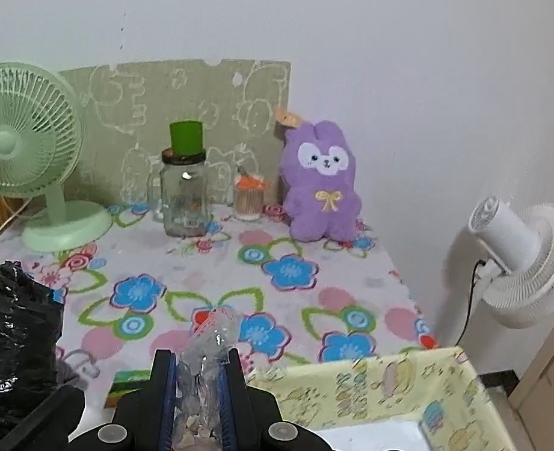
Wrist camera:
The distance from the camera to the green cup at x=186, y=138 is 53.8 cm.
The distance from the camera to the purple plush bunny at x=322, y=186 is 61.0 cm.
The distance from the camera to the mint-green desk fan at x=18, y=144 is 40.4 cm.
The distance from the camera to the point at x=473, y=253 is 87.5 cm.
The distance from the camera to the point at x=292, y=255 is 58.1 cm.
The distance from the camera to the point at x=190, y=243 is 58.5 cm.
